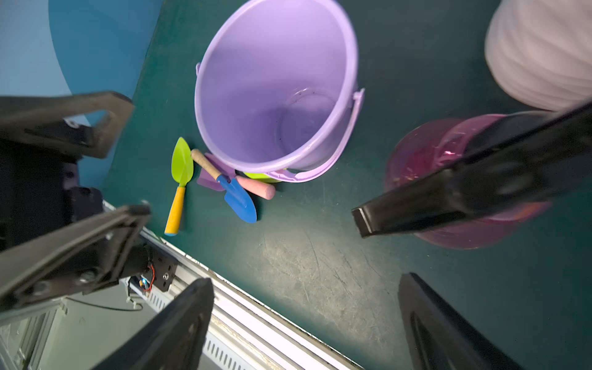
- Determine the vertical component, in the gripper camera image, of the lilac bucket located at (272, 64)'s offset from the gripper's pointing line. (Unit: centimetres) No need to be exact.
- up by 9 centimetres
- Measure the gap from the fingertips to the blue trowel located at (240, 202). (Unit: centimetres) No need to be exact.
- ~36 centimetres
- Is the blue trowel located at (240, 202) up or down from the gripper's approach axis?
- down
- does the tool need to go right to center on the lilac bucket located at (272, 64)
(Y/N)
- N
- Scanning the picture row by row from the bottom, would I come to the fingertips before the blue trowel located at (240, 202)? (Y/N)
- Y
